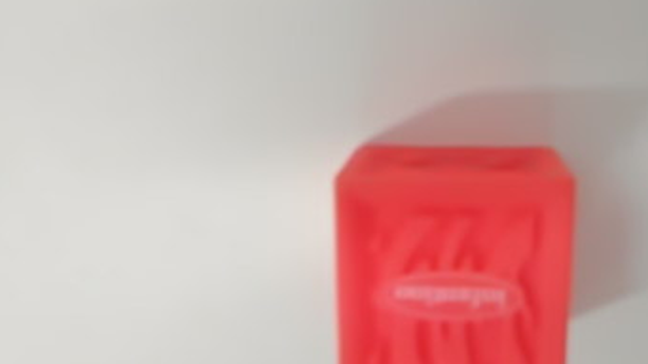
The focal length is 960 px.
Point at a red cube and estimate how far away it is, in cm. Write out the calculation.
Pixel: (453, 234)
Edges: (340, 271), (571, 271)
Size in the image = 571 - 340 = 231 px
True size ≈ 5.3 cm
Distance = focal length · true size / size in the image = 960 · 5.3 / 231 = 22.0 cm
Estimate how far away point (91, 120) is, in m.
0.261
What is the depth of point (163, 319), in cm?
27.8
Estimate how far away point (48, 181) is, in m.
0.266
